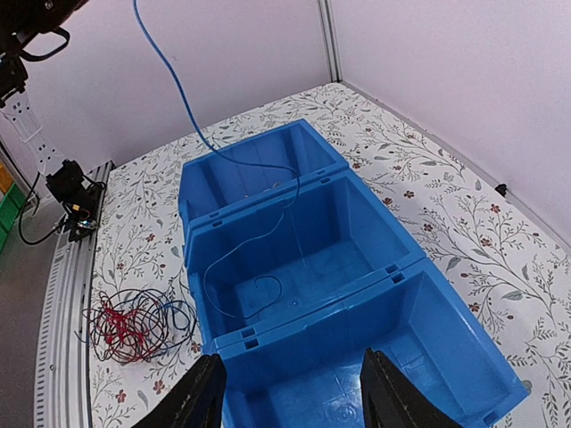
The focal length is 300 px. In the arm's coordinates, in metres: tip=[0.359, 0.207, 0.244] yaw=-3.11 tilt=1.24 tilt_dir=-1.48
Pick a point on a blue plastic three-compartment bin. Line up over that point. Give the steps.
Blue plastic three-compartment bin: pixel (337, 242)
Where the gripper would land: (331, 425)
Error right in the image: about 0.031 m
Error up in the image: about 0.240 m
Image right, in the arm's axes = (cos(yaw), sin(yaw)) = (cos(-3.11), sin(-3.11)) = (-1.000, -0.032)
Image up, in the arm's axes = (-sin(yaw), cos(yaw)) = (0.032, -1.000)
Move = error right * image right + error up * image up = 0.031 * (-1.000, -0.032) + 0.240 * (0.032, -1.000) = (-0.023, -0.241) m
New position = tip + move = (0.359, 0.207) + (-0.023, -0.241) = (0.336, -0.034) m
Distance to move = sqrt((-0.023)^2 + (-0.241)^2) = 0.242 m
Lined up already (within 0.02 m)? 0.242 >= 0.02, so no
